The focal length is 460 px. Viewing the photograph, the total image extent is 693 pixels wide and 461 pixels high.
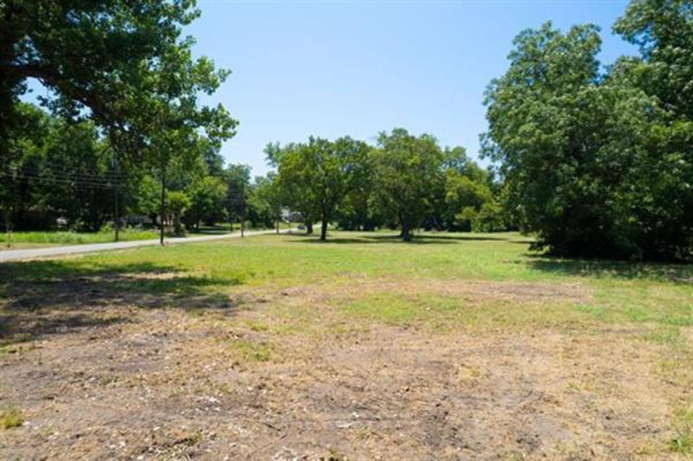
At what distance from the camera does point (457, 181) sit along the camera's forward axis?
210 feet

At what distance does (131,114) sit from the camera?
14586mm

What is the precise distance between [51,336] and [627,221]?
738 inches

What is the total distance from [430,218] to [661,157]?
56.9m

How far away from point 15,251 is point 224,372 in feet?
81.3

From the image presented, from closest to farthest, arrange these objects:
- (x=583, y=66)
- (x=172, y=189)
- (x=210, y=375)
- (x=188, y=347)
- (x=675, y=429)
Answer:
1. (x=675, y=429)
2. (x=210, y=375)
3. (x=188, y=347)
4. (x=583, y=66)
5. (x=172, y=189)

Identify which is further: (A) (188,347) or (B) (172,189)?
(B) (172,189)

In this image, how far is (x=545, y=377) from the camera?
5.14 meters

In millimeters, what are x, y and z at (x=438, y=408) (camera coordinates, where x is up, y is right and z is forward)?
(-1635, 849, 4258)

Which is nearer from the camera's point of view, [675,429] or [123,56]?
[675,429]

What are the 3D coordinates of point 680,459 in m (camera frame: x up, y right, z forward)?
(-1.64, 2.39, 3.30)

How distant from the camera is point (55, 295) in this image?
1053 centimetres

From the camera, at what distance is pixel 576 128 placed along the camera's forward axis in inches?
701

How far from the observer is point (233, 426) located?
3.77 meters

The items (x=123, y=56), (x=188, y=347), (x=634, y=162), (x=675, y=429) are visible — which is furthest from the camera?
(x=634, y=162)

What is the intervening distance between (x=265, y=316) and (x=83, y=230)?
5008cm

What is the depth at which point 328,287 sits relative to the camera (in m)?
12.3

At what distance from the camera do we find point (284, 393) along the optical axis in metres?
4.56

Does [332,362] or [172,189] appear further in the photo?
[172,189]

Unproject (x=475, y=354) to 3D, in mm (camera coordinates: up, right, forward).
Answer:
(-1622, 1691, 6043)

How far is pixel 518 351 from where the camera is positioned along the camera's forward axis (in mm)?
6176

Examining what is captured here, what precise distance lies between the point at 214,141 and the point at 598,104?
14.2m

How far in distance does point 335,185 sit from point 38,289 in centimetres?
3608
